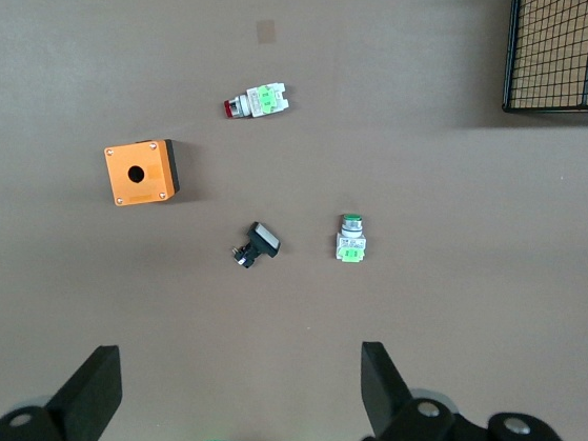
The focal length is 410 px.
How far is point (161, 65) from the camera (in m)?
0.555
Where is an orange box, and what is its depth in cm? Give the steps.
Location: (141, 168)
Opposite edges: (109, 178), (175, 167)
Span in pixels = √((175 − 109)² + (178 − 167)²) = 67 px
Actual span ≈ 8.5 cm
Distance = focal length × actual span / span in pixels = 410 × 8.5 / 67 = 52.0 cm
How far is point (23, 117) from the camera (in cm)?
57.6
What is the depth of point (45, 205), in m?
0.601
